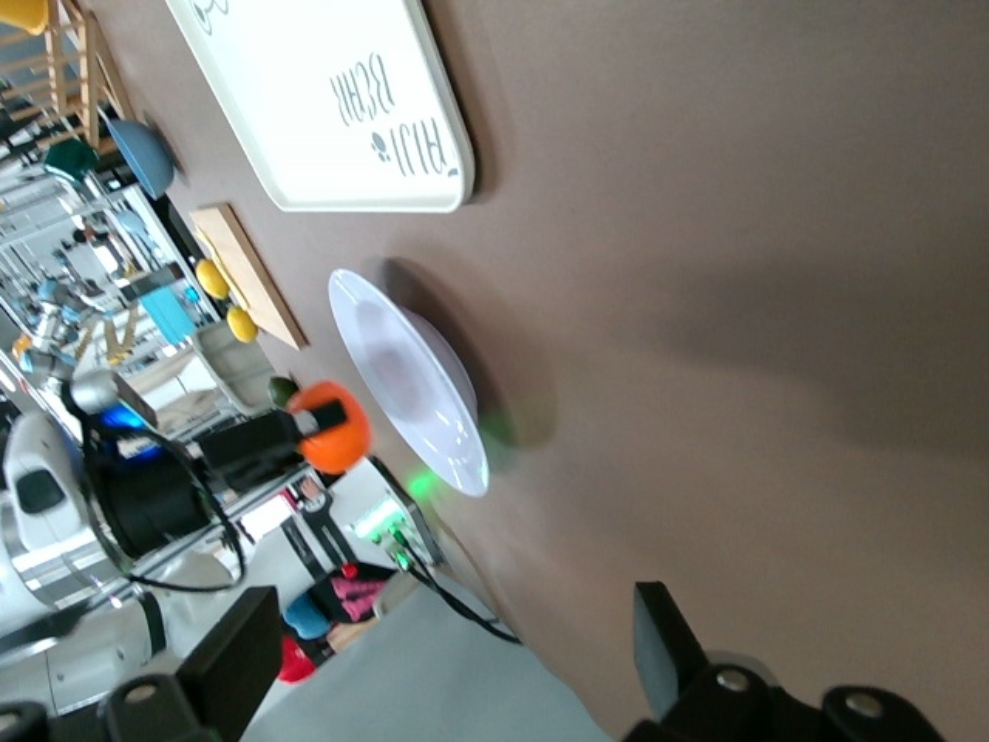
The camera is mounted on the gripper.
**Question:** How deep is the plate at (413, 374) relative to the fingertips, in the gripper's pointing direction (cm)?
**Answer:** 39cm

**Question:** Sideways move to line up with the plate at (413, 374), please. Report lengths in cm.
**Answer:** 6cm to the left

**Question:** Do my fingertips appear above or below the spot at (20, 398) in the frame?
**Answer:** below

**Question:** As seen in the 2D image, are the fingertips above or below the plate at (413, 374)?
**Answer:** below

